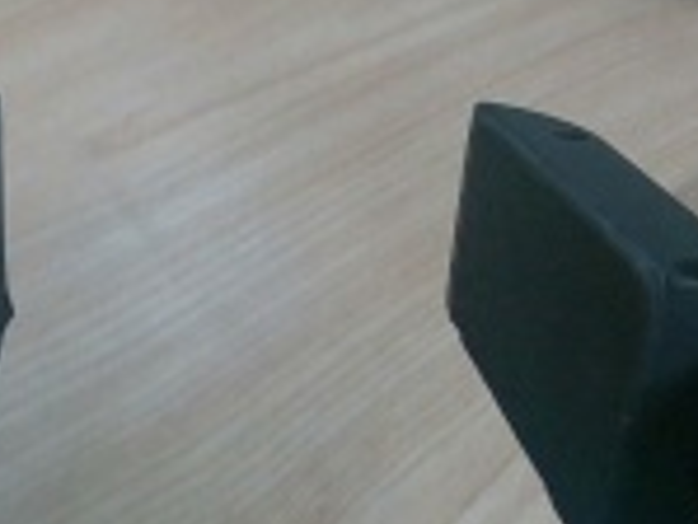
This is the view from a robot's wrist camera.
The distance from the camera to the point at (156, 91) is 23 cm.
The point at (391, 502) is at a depth of 20 cm.
Of the point at (630, 418) and the point at (138, 81), the more remote from the camera is the point at (138, 81).
Between the point at (344, 404) and the point at (630, 418), the distance is 12 cm.
Between the point at (30, 81) and the point at (480, 86), the distance is 11 cm.
